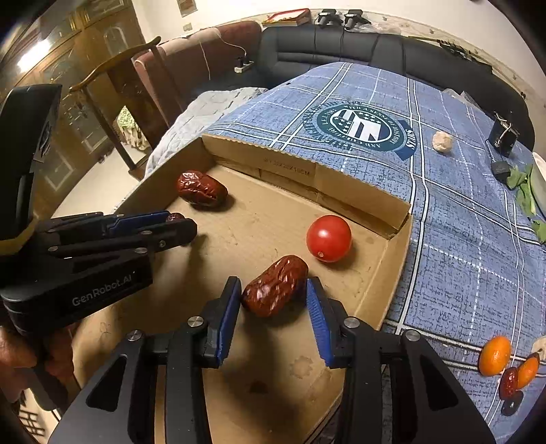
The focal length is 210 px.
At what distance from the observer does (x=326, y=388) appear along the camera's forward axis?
0.285 feet

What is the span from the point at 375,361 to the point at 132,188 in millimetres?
1853

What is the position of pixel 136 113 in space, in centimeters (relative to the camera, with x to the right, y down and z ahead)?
(-55.7, -47.6, 64.3)

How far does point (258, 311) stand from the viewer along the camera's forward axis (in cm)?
10.4

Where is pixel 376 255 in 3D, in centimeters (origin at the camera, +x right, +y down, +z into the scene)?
(7.4, 1.9, 13.5)

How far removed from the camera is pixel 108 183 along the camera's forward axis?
5.250 ft

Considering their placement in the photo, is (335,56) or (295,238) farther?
(335,56)

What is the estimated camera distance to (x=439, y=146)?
18.0 cm

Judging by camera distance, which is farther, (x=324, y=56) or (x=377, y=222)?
(x=324, y=56)

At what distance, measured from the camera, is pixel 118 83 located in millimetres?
525

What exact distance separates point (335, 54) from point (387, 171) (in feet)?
3.703

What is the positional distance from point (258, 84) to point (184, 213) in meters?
1.293

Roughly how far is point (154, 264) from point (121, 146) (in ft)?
2.660

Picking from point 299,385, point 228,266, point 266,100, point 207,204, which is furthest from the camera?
point 266,100

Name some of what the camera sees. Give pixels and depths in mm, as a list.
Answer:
- red date (275,289): 106 mm

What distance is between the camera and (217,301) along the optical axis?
0.092m

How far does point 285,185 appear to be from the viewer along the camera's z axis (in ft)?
0.570

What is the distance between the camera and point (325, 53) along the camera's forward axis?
84.6cm
